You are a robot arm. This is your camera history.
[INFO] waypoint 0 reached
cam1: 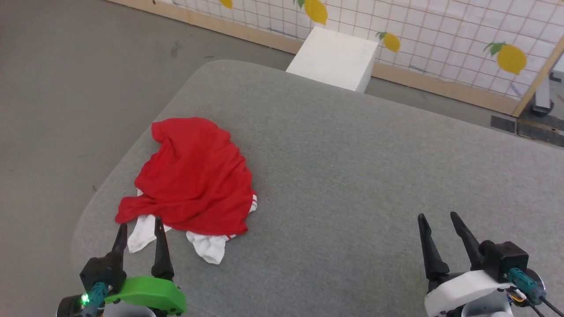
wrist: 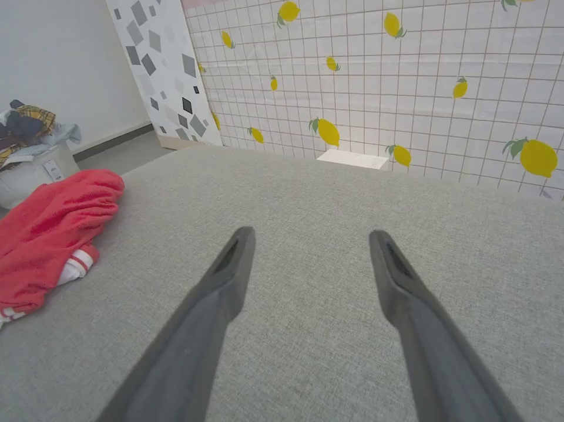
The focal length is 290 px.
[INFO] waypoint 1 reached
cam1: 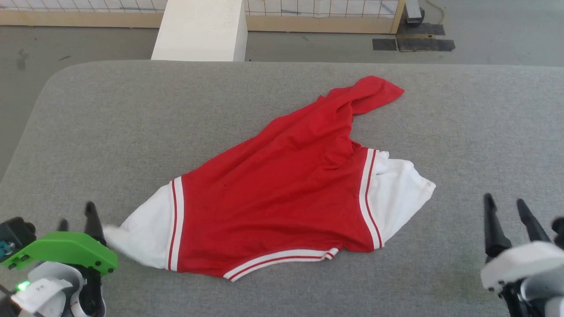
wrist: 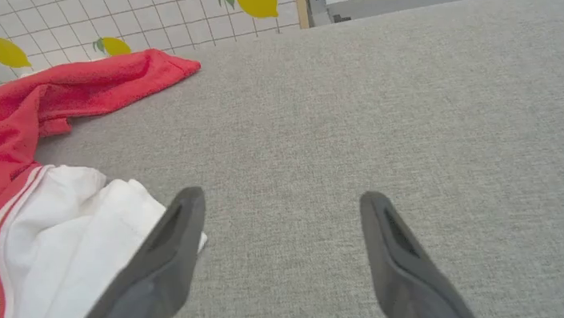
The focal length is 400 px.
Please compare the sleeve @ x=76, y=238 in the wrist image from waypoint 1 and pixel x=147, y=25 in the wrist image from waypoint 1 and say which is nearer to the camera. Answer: The sleeve @ x=76, y=238 in the wrist image from waypoint 1.
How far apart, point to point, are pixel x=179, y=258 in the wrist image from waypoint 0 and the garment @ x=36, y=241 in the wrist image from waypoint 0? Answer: 13.5 centimeters.
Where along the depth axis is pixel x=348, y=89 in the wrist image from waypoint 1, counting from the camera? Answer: 27.7 centimeters.
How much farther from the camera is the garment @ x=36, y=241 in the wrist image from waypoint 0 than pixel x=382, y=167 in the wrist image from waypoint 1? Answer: 6.5 centimeters.
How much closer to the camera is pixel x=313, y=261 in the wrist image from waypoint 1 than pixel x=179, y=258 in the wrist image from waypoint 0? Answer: 10.4 centimeters.
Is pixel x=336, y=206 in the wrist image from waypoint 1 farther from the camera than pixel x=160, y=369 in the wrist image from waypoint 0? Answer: Yes.
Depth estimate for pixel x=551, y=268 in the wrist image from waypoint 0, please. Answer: 20.7 centimeters.
